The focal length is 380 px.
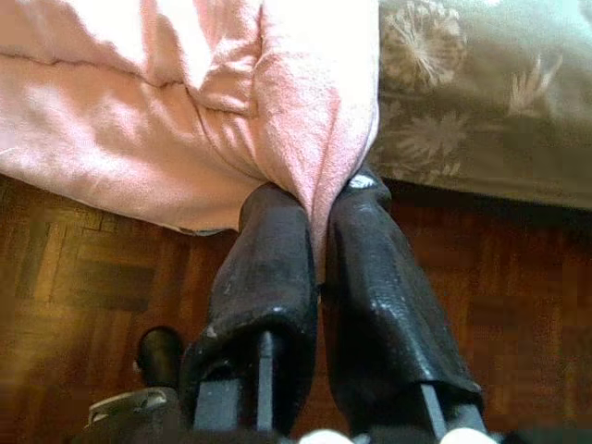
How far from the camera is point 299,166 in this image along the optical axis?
0.250 feet

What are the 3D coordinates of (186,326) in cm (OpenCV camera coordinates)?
(-18.8, 19.2, 64.9)

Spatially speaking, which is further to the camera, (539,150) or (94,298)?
(94,298)

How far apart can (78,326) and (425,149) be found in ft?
2.001

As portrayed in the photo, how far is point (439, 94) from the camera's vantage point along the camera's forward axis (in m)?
0.392

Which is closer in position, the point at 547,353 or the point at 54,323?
the point at 54,323

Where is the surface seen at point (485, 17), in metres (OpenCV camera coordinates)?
(0.193, -0.202, 0.365)

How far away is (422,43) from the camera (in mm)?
357

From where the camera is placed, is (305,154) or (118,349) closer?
(305,154)

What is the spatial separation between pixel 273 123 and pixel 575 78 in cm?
47.5

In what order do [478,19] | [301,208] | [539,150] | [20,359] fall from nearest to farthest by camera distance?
[301,208] < [478,19] < [539,150] < [20,359]

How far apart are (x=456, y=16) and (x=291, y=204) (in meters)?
0.381

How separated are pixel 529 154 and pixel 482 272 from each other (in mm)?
419

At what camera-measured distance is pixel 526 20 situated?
38.0 centimetres

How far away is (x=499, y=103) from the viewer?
0.404 m

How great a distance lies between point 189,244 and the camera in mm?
667

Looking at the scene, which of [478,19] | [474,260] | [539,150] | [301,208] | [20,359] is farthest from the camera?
[474,260]

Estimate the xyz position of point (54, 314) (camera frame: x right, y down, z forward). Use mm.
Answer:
(-396, 160, 610)

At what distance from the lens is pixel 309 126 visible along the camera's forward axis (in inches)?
3.11

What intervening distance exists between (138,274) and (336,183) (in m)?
0.641

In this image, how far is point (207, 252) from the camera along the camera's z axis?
26.51 inches

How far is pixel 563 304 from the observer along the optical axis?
2.834 feet

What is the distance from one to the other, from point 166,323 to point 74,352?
0.497 ft
